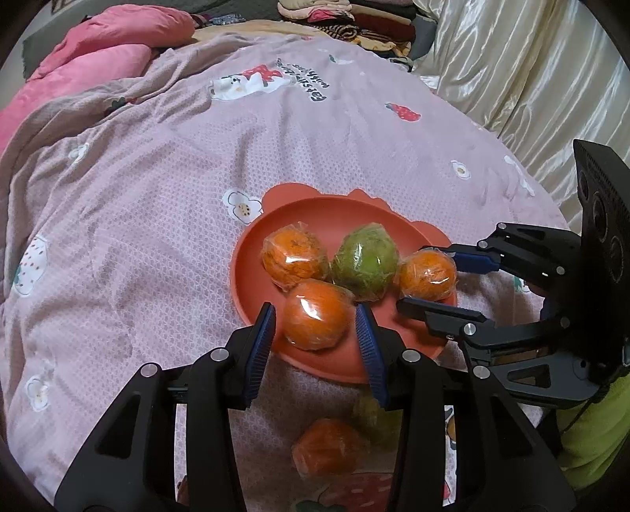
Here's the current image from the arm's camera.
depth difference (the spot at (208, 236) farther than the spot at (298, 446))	7 cm.
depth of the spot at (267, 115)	25 cm.
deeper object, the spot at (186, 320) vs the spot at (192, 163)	The spot at (192, 163).
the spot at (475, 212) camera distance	22 cm.
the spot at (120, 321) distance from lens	12 cm.
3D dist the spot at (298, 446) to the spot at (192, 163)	23 cm.
